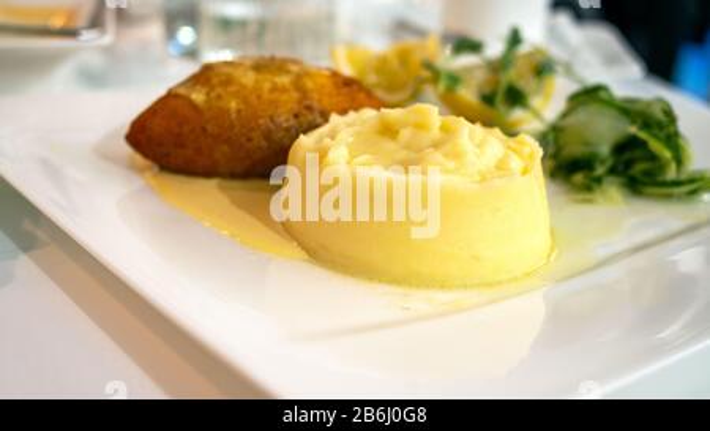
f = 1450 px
the depth at the swirled potato top? The swirled potato top is at a depth of 58.6 centimetres.
Nearer to camera: the yellow lemon slice @ [388, 68], or the golden fried cutlet? For the yellow lemon slice @ [388, 68] versus the golden fried cutlet, closer to the camera is the golden fried cutlet.
Need to know how long the swirled potato top is before moving on. The estimated length of the swirled potato top is 9.7 centimetres.
From the swirled potato top @ [420, 142], how far is the yellow lemon slice @ [388, 68]? distance from the swirled potato top @ [420, 142] to the yellow lemon slice @ [388, 68] is roughly 19.5 centimetres
